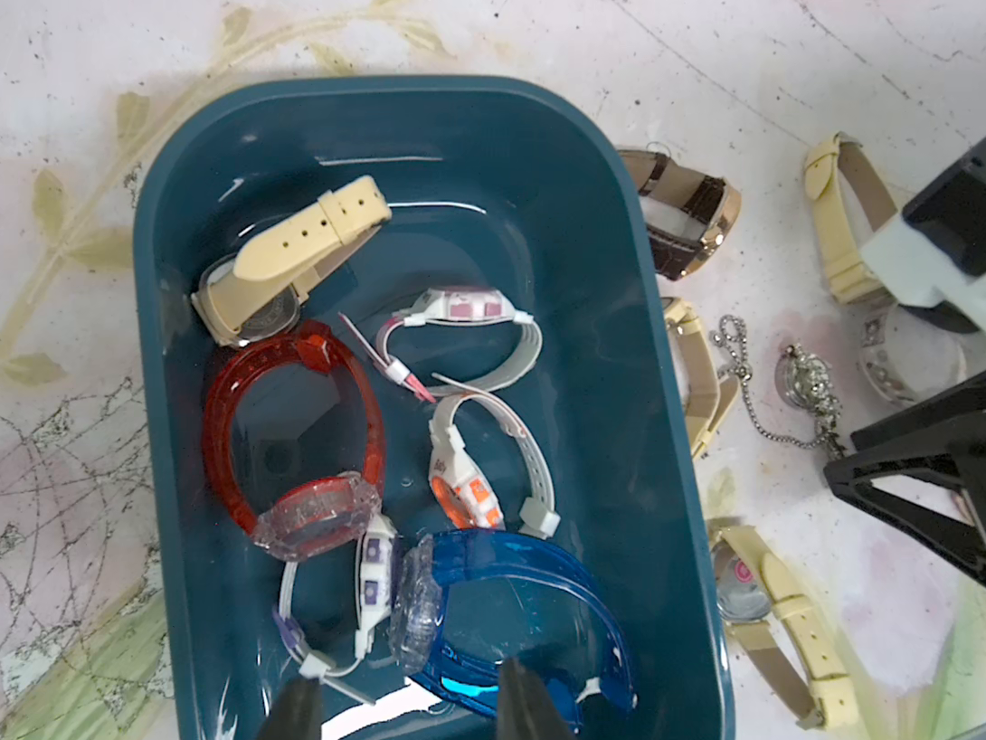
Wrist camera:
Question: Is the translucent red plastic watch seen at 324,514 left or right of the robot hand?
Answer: left

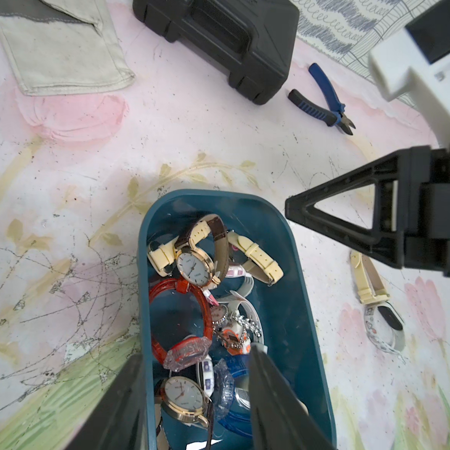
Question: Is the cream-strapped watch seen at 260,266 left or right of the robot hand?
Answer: right

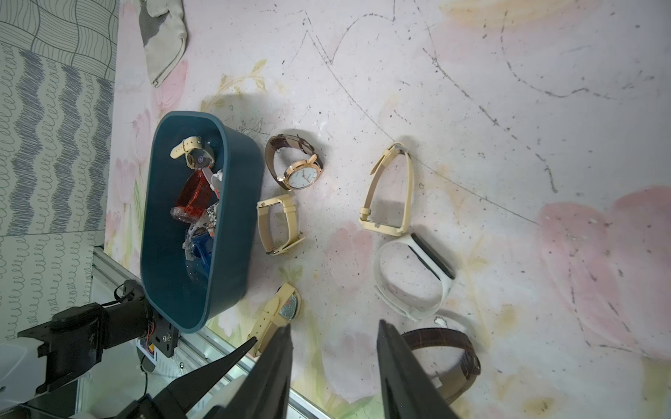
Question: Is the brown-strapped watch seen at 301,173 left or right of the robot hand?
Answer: left

